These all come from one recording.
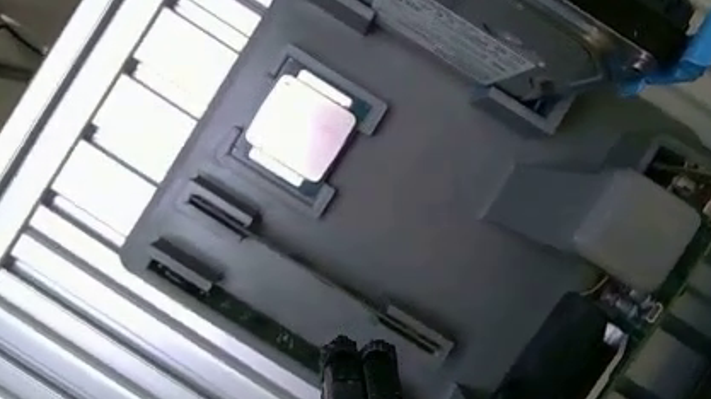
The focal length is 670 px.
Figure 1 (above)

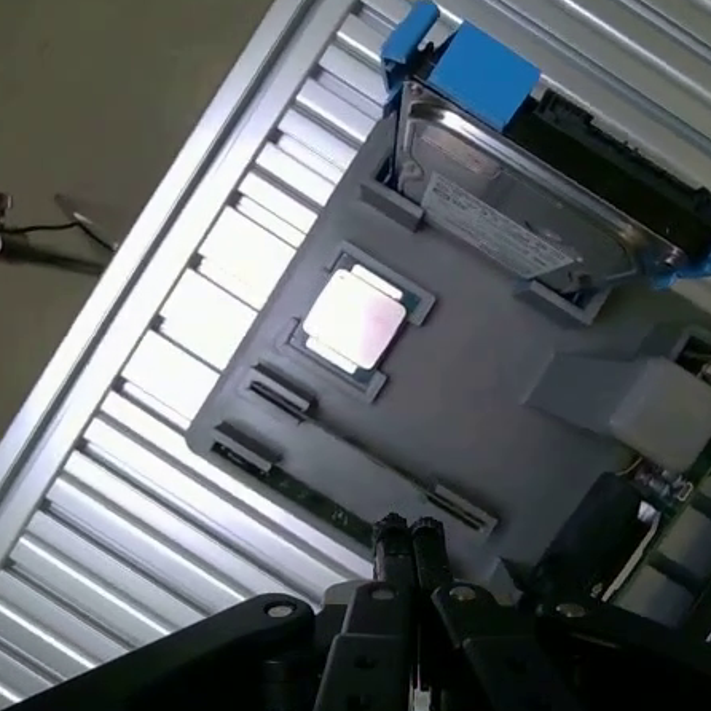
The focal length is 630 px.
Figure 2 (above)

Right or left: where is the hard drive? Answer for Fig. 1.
Right.

